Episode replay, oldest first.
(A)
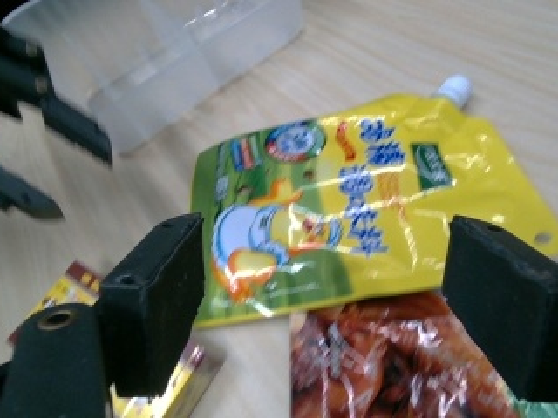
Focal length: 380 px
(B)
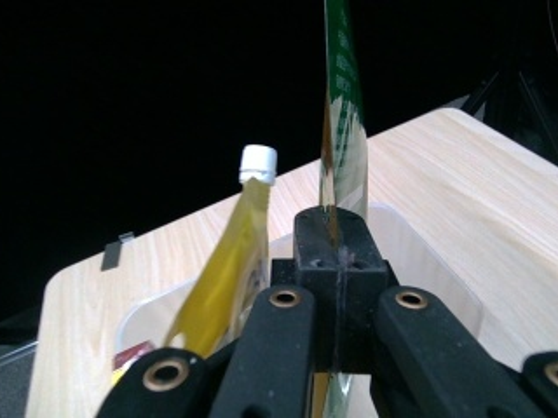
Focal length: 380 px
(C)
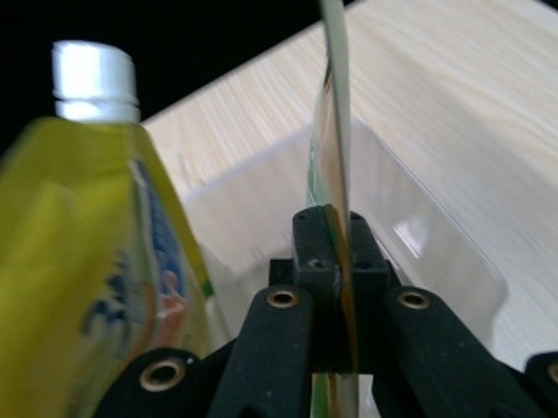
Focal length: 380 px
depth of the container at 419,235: 20.2cm
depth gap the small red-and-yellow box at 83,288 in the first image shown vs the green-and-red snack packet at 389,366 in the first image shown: 5.9cm
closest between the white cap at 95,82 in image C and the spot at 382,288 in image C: the spot at 382,288 in image C
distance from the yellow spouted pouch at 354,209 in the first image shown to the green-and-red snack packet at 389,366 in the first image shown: 8.6cm
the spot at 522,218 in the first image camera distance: 19.2cm
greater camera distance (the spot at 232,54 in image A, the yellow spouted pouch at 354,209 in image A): the spot at 232,54 in image A
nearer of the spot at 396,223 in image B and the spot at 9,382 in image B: the spot at 396,223 in image B
